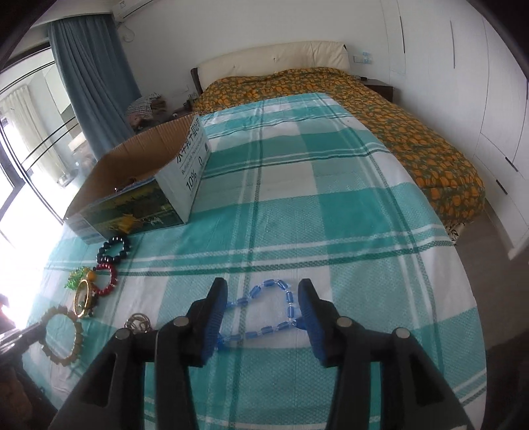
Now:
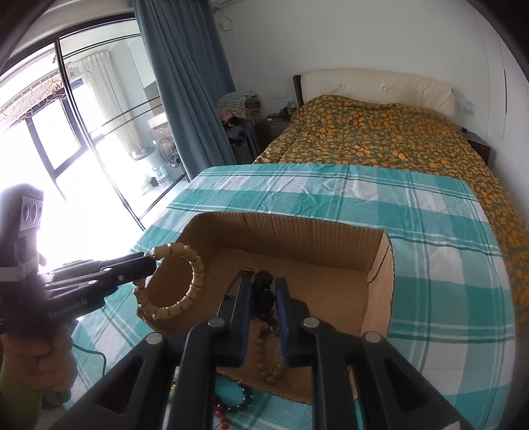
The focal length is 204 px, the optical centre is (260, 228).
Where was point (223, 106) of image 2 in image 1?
[132, 112]
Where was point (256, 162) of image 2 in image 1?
hidden
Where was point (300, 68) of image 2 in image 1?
[196, 61]
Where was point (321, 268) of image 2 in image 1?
hidden
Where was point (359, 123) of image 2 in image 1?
[253, 95]
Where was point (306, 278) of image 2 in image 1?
hidden
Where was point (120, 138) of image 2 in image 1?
[45, 167]
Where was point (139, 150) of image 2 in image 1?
[64, 175]
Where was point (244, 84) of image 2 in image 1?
[148, 88]
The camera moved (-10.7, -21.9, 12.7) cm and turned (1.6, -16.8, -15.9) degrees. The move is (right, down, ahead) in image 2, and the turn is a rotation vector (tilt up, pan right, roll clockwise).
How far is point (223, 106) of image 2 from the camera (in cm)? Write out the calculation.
In image 1: (132, 112)
Lens distortion: too large to triangulate
Depth by eye: about 192.2 cm
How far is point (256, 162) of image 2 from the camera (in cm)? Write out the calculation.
In image 1: hidden, so can't triangulate
Depth by eye: about 123.5 cm
